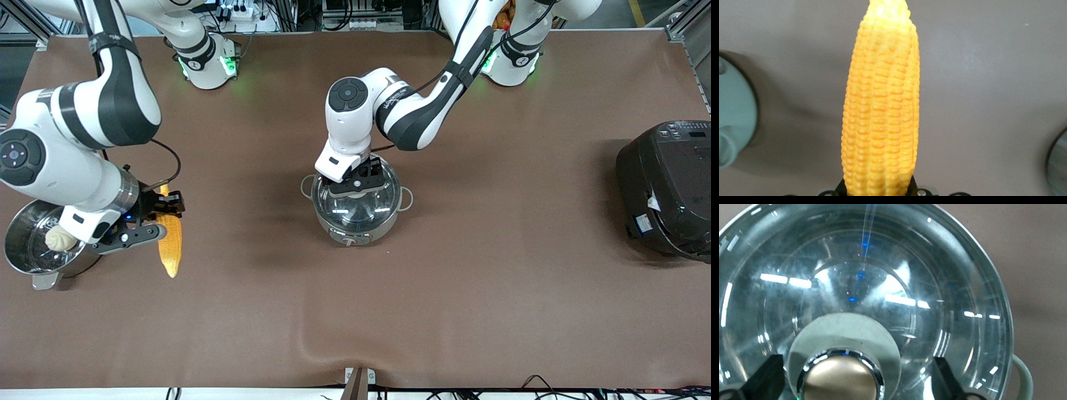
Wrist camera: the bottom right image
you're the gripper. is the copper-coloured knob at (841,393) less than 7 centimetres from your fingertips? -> Yes
